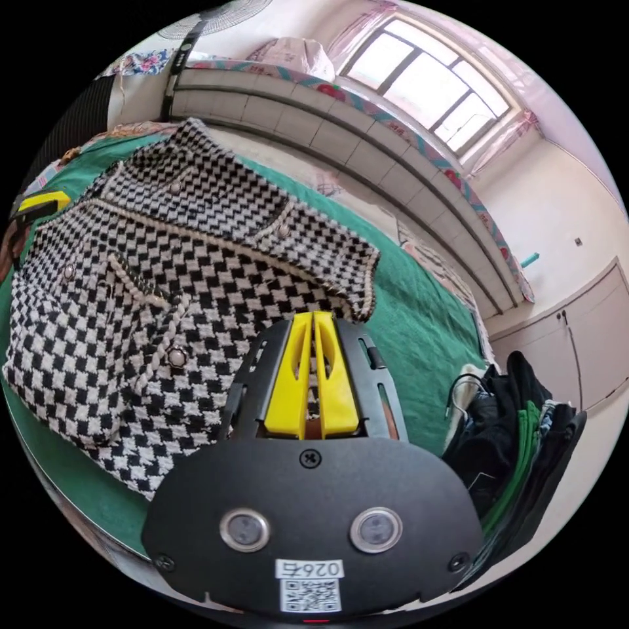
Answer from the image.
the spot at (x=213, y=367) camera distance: 176 millimetres
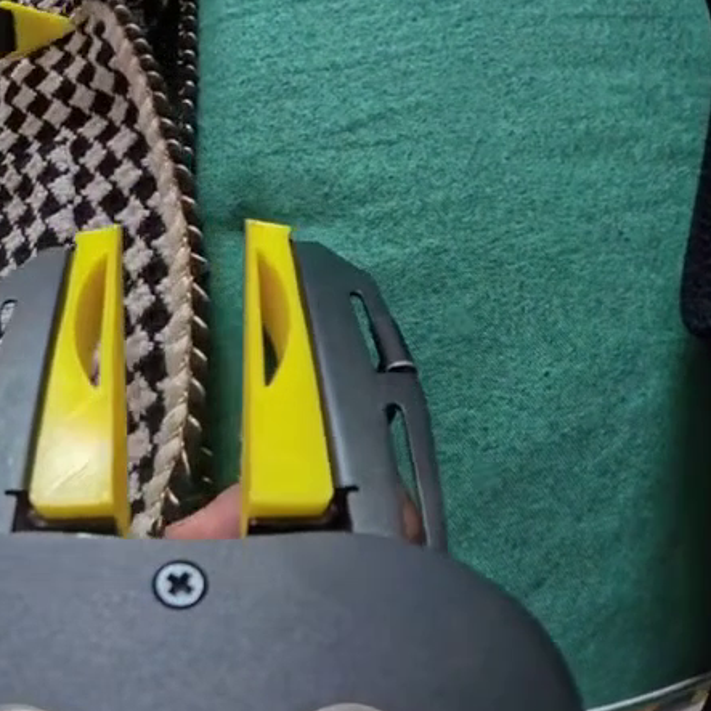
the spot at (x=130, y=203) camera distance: 193 millimetres
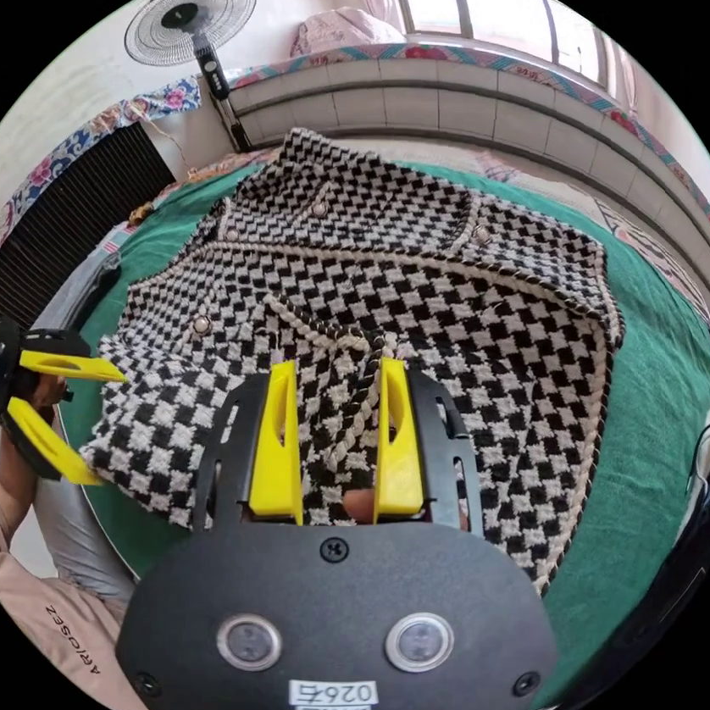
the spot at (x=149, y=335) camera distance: 259 millimetres
